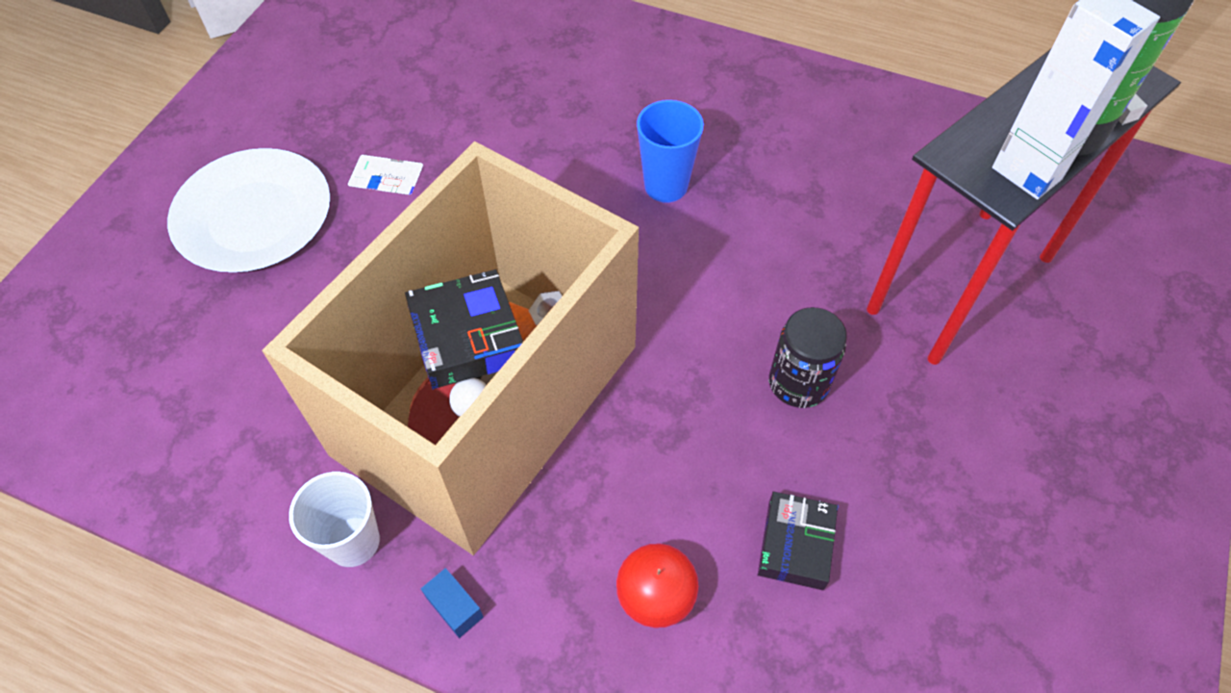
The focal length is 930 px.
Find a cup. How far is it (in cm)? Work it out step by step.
Pixel: (668, 162)
Edges: (667, 101), (679, 198)
Apparent span = √((679 - 667)² + (198 - 101)²) = 98 px
Physical span ≈ 12.0 cm
Distance = focal length · physical span / apparent span = 930 · 12.0 / 98 = 113.9 cm
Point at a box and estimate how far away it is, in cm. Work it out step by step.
Pixel: (1072, 90)
Edges: (1040, 72), (1102, 110)
Apparent span = √((1102 - 1040)² + (110 - 72)²) = 73 px
Physical span ≈ 5.7 cm
Distance = focal length · physical span / apparent span = 930 · 5.7 / 73 = 72.6 cm
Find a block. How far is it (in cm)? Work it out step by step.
Pixel: (452, 603)
Edges: (432, 578), (472, 626)
Apparent span = √((472 - 432)² + (626 - 578)²) = 62 px
Physical span ≈ 6.0 cm
Distance = focal length · physical span / apparent span = 930 · 6.0 / 62 = 90.0 cm
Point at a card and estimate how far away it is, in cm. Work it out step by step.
Pixel: (386, 174)
Edges: (354, 170), (417, 179)
Apparent span = √((417 - 354)² + (179 - 170)²) = 64 px
Physical span ≈ 8.5 cm
Distance = focal length · physical span / apparent span = 930 · 8.5 / 64 = 123.5 cm
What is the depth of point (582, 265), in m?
0.974
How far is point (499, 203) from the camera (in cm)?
98.0
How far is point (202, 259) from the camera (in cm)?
112.0
